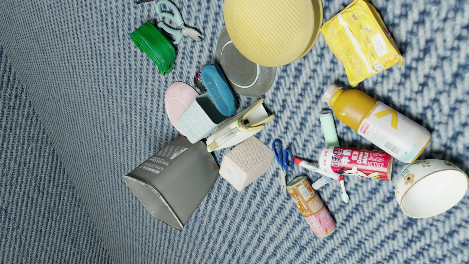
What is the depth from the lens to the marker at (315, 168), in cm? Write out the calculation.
Opposite edges: (293, 159), (343, 179)
Actual size parallel to the image plane ≈ 11.9 cm
Apparent size = √((343 − 293)² + (179 − 159)²) = 54 px
Focal length ≈ 340 px
Depth = focal length × actual size / apparent size = 340 × 11.9 / 54 = 74.9 cm
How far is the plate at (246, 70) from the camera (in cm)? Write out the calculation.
Opposite edges: (216, 44), (271, 87)
Actual size parallel to the image plane ≈ 16.0 cm
Apparent size = √((271 − 216)² + (87 − 44)²) = 70 px
Depth = focal length × actual size / apparent size = 340 × 16.0 / 70 = 77.7 cm
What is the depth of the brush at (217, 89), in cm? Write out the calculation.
Opposite edges: (205, 65), (233, 114)
Actual size parallel to the image plane ≈ 13.9 cm
Apparent size = √((233 − 205)² + (114 − 65)²) = 56 px
Depth = focal length × actual size / apparent size = 340 × 13.9 / 56 = 84.4 cm
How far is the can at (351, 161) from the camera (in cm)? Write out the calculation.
Opposite edges: (318, 157), (392, 166)
Actual size parallel to the image plane ≈ 14.4 cm
Apparent size = √((392 − 318)² + (166 − 157)²) = 75 px
Depth = focal length × actual size / apparent size = 340 × 14.4 / 75 = 65.3 cm
